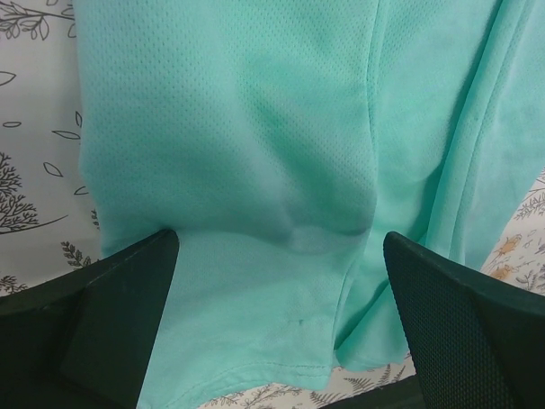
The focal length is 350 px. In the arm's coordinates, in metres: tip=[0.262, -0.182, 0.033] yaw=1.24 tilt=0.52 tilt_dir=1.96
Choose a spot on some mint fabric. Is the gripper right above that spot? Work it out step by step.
Mint fabric: pixel (270, 139)
Going straight down, the gripper lands at: (270, 228)
Gap right in the picture ≈ 0.001 m
Gap up in the picture ≈ 0.040 m
Picture right, in the arm's axes = (cos(yaw), sin(yaw)) = (cos(1.24), sin(1.24)) = (0.325, 0.946)
Picture up, in the arm's axes = (-sin(yaw), cos(yaw)) = (-0.946, 0.325)
Move = gap right × picture right + gap up × picture up = 0.001 × (0.325, 0.946) + 0.040 × (-0.946, 0.325) = (-0.038, 0.014) m
Goal = tip + move = (0.262, -0.182) + (-0.038, 0.014) = (0.224, -0.168) m
Distance to move = √((-0.038)² + 0.014²) = 0.040 m
Lined up (within 0.02 m)? 0.040 ≥ 0.02, so no
